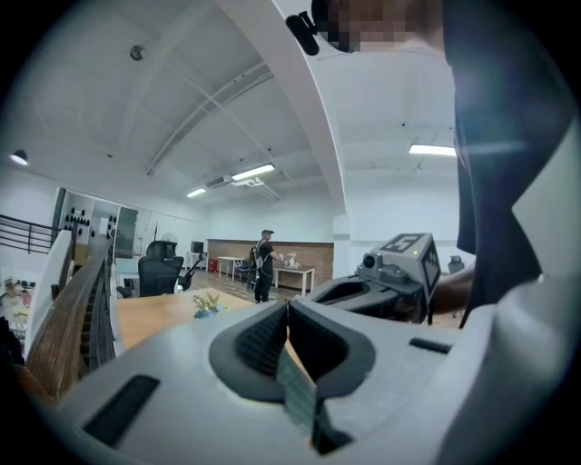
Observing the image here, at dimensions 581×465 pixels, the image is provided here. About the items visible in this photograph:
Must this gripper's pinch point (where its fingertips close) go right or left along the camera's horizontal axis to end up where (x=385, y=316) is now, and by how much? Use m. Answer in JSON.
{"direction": "right", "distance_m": 0.096}

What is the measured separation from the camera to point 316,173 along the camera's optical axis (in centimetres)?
359.6

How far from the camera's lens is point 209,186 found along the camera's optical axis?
11.069 ft

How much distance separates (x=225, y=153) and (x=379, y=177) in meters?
4.026

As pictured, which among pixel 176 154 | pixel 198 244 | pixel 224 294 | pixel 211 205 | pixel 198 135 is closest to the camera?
pixel 224 294

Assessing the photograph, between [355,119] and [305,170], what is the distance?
5.903ft

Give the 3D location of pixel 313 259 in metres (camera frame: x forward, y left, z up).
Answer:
(3.745, -0.697, -0.748)

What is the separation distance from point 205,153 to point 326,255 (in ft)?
13.708

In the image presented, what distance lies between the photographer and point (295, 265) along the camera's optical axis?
3.488 meters

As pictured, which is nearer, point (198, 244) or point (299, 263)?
point (299, 263)

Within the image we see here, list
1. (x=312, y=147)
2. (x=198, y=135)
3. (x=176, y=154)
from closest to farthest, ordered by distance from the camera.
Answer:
(x=312, y=147) < (x=198, y=135) < (x=176, y=154)

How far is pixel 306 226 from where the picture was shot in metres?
3.884

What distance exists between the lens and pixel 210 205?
5472 millimetres

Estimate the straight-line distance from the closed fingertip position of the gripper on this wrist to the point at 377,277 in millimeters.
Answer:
116

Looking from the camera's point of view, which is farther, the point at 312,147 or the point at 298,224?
the point at 298,224

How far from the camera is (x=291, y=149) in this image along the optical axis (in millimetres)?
2764

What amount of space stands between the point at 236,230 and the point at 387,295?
505.2 cm

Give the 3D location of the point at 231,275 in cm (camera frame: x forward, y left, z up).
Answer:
(458.8, 203.3, -154.7)

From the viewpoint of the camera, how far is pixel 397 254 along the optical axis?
0.463 ft

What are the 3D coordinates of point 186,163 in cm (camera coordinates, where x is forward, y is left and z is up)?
(316.7, 294.7, 201.3)

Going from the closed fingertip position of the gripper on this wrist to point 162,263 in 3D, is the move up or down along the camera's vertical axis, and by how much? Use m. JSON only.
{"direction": "down", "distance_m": 0.234}

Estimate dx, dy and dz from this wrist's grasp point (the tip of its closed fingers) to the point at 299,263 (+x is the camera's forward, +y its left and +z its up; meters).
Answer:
(3.756, -0.292, -0.847)

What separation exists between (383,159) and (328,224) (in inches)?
86.12

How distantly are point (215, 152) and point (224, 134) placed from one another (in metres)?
0.703

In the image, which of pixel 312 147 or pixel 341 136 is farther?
pixel 341 136

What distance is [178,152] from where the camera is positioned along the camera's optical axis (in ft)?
8.738

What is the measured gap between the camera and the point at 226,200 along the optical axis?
16.853 ft
